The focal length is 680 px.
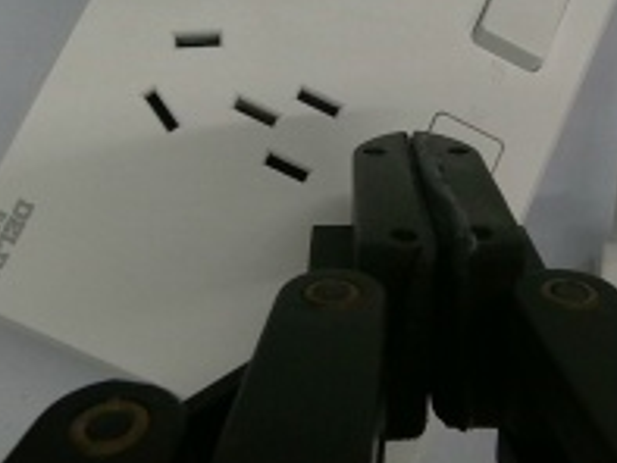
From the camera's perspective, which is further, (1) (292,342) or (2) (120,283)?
(2) (120,283)

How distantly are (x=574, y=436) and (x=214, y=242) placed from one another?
0.07 m

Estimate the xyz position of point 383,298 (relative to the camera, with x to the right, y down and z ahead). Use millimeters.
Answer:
(8, 7, 72)

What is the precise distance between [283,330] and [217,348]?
49 millimetres

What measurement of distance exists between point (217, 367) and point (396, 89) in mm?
56

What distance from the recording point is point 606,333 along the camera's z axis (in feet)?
0.22

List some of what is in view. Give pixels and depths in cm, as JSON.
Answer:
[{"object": "power strip", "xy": [327, 45], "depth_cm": 11.8}]

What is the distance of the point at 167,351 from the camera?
4.52 inches

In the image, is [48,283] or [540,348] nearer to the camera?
[540,348]

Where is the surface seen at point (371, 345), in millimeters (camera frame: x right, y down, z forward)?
(6, 11, 66)

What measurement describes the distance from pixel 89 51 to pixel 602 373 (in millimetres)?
94

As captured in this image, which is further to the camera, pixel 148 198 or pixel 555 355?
pixel 148 198

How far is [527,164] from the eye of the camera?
12.0cm

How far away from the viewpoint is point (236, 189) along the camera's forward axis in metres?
0.12

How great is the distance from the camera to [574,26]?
0.12m

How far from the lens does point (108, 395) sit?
0.213 ft

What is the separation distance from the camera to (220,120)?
0.12 metres

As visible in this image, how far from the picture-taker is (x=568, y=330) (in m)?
0.07
